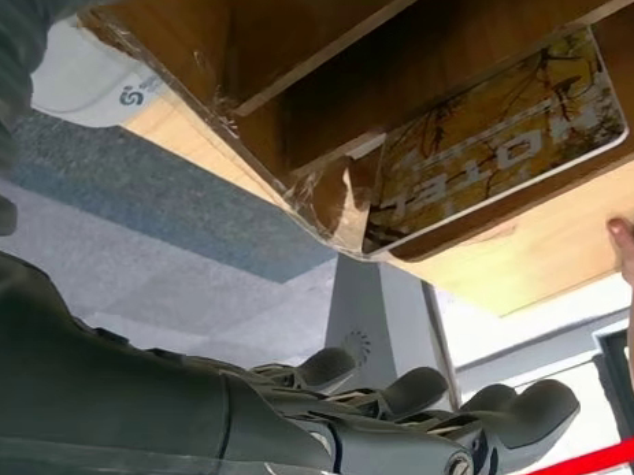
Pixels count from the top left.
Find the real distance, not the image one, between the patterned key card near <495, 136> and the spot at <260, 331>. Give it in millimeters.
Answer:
~2559 millimeters
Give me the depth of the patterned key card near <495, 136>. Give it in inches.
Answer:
~4.6 inches
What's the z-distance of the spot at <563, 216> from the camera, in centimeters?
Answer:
~46.6 centimeters
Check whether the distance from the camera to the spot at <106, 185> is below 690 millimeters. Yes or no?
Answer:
no
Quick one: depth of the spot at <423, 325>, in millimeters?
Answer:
~1516 millimeters
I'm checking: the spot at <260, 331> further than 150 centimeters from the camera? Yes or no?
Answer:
yes
